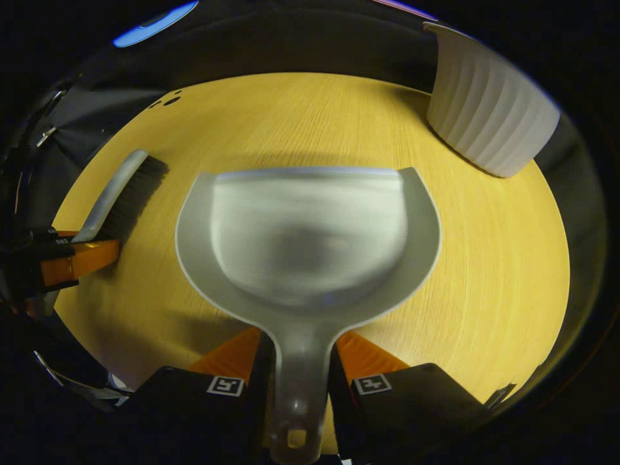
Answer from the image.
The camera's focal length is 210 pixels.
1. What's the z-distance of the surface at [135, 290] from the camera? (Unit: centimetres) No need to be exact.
15 cm
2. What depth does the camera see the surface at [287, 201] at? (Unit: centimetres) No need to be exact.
17 cm
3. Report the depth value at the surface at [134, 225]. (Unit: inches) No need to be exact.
7 in
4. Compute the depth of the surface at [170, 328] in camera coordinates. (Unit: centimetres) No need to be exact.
14 cm
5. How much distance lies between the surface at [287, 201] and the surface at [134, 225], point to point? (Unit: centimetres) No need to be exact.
19 cm
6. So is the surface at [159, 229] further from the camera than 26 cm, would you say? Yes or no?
No
